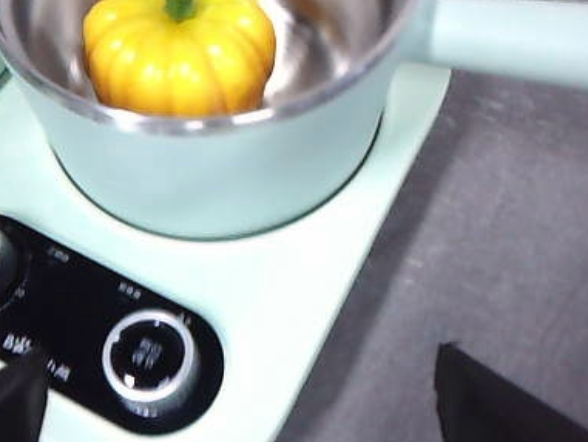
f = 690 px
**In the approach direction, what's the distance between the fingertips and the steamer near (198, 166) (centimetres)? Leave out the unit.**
11.5

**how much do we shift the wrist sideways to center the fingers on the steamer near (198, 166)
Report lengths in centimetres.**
left by 1.4

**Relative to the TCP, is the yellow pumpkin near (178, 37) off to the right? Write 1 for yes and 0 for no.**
0

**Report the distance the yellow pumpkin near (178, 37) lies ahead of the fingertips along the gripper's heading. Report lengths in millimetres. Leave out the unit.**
169

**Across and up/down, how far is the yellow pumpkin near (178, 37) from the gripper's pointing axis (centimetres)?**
left by 2.4; up by 3.5

